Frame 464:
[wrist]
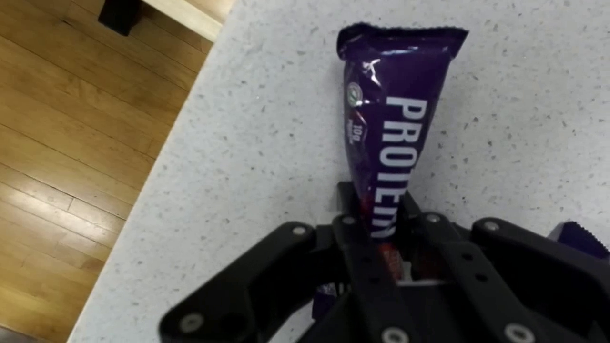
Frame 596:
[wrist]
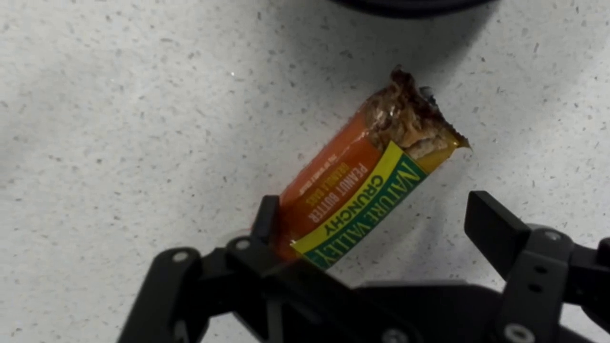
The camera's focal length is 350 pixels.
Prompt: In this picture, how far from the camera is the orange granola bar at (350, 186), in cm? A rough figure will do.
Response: 16

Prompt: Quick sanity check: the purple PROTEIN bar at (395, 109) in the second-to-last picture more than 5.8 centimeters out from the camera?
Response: Yes

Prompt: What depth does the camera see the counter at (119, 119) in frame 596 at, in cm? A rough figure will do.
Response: 16

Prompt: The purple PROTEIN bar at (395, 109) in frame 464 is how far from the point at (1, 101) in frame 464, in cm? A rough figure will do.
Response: 124

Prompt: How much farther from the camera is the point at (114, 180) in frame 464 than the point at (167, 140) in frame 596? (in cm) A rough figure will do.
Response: 90

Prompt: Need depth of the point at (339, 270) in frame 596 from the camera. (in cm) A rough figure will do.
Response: 20

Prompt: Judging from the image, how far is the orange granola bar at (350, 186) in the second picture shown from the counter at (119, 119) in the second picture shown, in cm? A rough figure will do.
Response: 11

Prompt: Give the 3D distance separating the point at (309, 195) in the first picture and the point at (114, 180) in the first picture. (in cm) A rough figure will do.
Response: 107

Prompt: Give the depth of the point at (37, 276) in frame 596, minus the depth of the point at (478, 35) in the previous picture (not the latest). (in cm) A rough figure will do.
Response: 3

